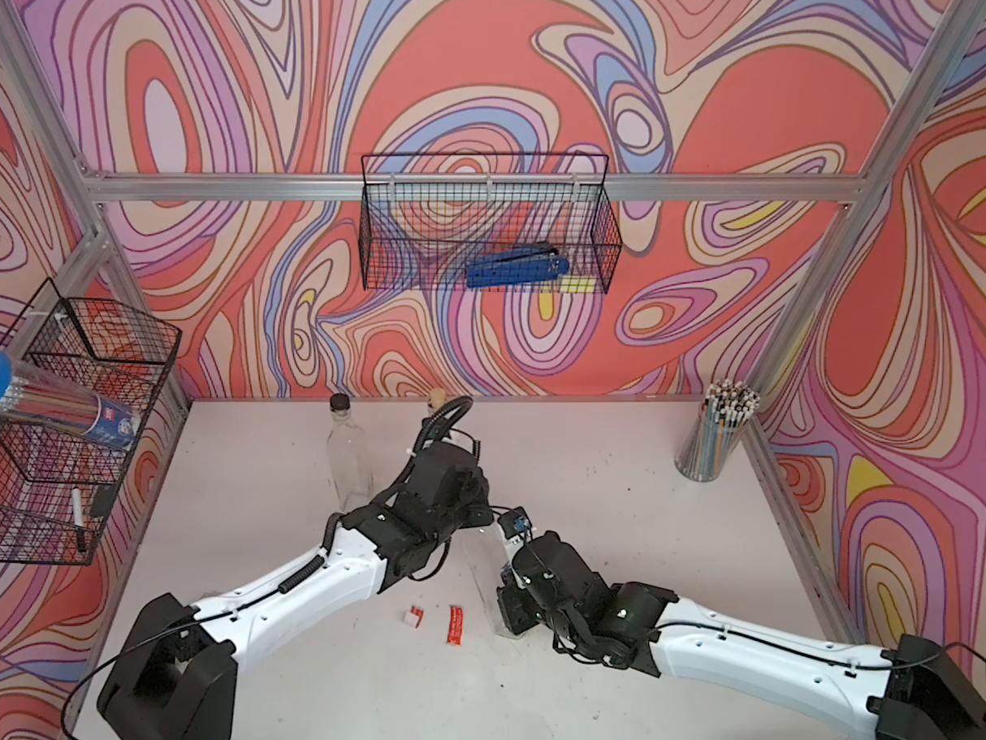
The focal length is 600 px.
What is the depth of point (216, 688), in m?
0.42
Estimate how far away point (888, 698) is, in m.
0.44
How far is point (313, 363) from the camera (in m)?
1.20
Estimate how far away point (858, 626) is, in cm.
97.0
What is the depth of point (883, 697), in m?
0.44
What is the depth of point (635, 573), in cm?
99.3
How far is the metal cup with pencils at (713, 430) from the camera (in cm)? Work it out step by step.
Edge pixels: (686, 477), (740, 383)
Physical span: about 19.6 cm
Span in the image = sqrt((740 - 686)^2 + (477 - 383)^2) = 108 px
Depth = focal length * physical span / span in the image = 600 * 19.6 / 108 = 108.9 cm
